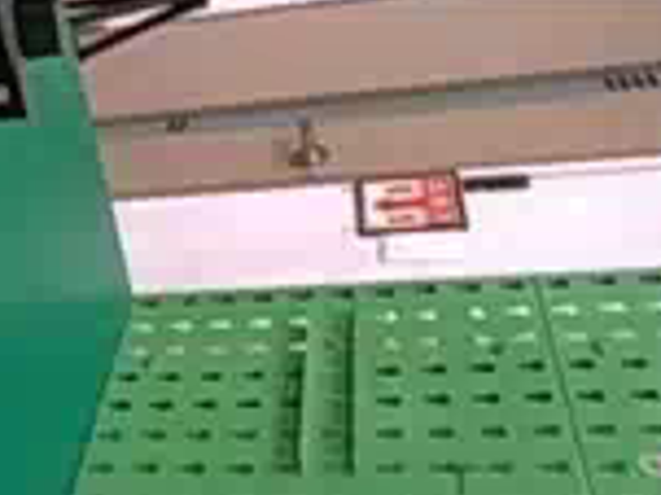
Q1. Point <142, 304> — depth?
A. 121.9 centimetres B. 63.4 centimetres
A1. A

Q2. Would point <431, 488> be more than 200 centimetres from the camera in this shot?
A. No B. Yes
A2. A

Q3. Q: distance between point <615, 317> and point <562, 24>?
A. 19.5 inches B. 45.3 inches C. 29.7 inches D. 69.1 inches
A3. B

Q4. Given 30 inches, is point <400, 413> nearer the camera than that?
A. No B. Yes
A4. A

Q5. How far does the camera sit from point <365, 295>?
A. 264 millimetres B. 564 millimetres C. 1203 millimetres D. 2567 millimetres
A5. C

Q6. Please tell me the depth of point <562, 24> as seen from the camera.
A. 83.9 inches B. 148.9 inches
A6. A

